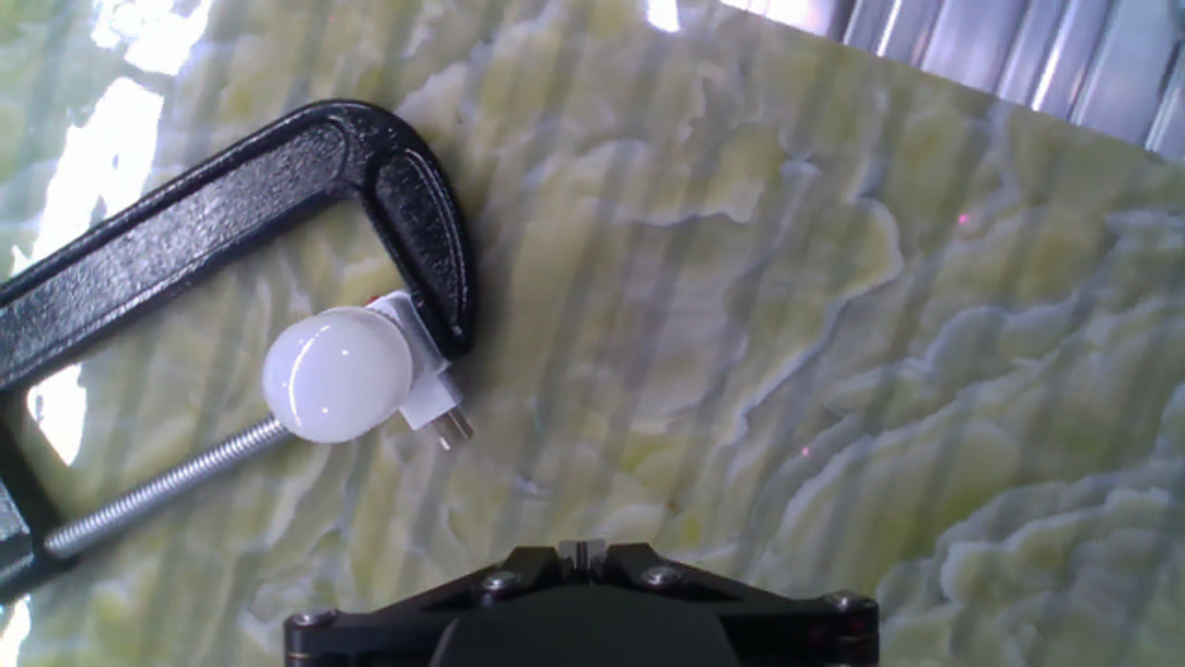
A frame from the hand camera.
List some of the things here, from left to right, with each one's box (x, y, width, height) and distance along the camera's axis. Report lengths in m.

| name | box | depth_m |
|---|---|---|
| black metal c-clamp | [0, 100, 476, 504] | 0.389 |
| white light bulb | [263, 308, 152, 135] | 0.311 |

